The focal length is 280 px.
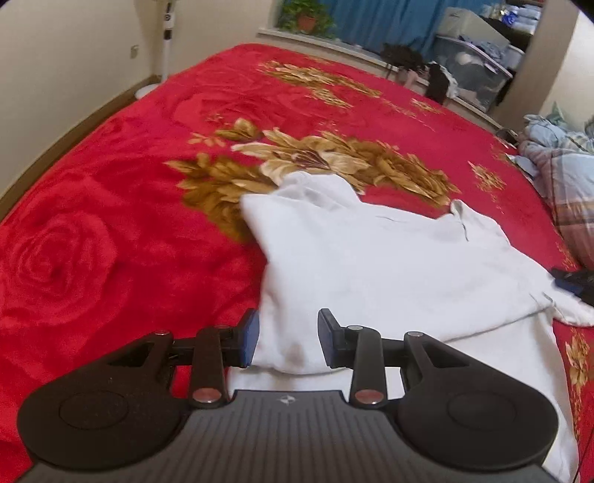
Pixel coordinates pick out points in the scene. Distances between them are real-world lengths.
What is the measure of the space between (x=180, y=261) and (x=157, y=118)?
1.030ft

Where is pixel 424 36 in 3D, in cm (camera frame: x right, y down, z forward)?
(119.4, -190.1, 171.1)

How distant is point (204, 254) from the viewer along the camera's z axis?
245 millimetres

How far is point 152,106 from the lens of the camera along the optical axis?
43.1 cm

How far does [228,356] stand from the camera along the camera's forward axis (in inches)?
3.65

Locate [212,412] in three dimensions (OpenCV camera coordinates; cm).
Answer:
(-1.8, 3.7, 5.4)

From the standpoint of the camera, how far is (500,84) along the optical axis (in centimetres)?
142.1

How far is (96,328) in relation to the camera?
0.556 ft

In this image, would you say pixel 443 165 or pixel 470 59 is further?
pixel 470 59

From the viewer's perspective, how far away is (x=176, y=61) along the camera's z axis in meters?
1.500

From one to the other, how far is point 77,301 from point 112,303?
1.39 inches

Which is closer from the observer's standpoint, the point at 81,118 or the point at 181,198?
the point at 181,198

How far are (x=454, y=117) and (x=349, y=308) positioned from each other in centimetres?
146.3

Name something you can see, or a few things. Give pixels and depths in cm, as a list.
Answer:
- storage box (471, 70): 142.2 cm
- potted plant (304, 18): 154.0 cm

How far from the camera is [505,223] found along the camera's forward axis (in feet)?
1.649

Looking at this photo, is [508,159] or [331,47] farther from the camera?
[331,47]

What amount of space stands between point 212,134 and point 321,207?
0.229 metres

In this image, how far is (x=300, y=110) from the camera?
0.553 meters
